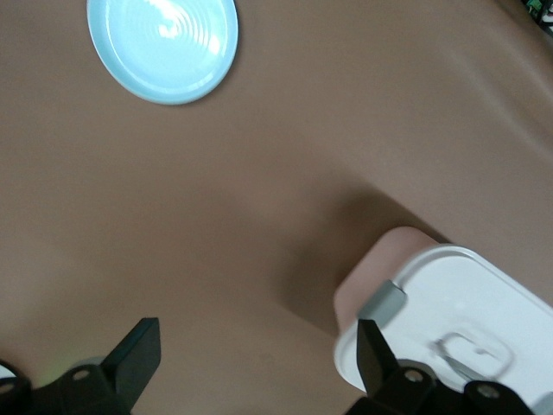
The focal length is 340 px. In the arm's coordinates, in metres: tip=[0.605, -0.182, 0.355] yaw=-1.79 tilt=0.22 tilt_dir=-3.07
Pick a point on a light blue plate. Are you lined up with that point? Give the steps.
Light blue plate: pixel (168, 49)
Where the gripper would land: (257, 183)
Offset right in the picture ≈ -0.111 m
Offset up in the picture ≈ 0.185 m
Picture right, in the arm's axes = (cos(yaw), sin(yaw)) = (cos(-1.79), sin(-1.79)) = (-0.217, -0.976)
Picture up, in the arm's axes = (-sin(yaw), cos(yaw)) = (0.976, -0.217)
Move = offset right * picture right + offset up * picture up = -0.111 * (-0.217, -0.976) + 0.185 * (0.976, -0.217) = (0.205, 0.068) m
Goal = tip + move = (0.605, -0.182) + (0.205, 0.068) = (0.810, -0.114) m
Distance to move = sqrt(0.205^2 + 0.068^2) = 0.216 m
Lined up (within 0.02 m)? 0.216 >= 0.02, so no
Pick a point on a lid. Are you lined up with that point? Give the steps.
Lid: pixel (467, 322)
Where the gripper would land: (257, 183)
Offset right in the picture ≈ 0.263 m
Offset up in the picture ≈ -0.156 m
Picture right, in the arm's axes = (cos(yaw), sin(yaw)) = (cos(-1.79), sin(-1.79)) = (-0.217, -0.976)
Picture up, in the arm's axes = (-sin(yaw), cos(yaw)) = (0.976, -0.217)
Move = offset right * picture right + offset up * picture up = 0.263 * (-0.217, -0.976) + (-0.156) * (0.976, -0.217) = (-0.209, -0.223) m
Goal = tip + move = (0.605, -0.182) + (-0.209, -0.223) = (0.396, -0.405) m
Distance to move = sqrt((-0.209)^2 + (-0.223)^2) = 0.306 m
Lined up (within 0.02 m)? 0.306 >= 0.02, so no
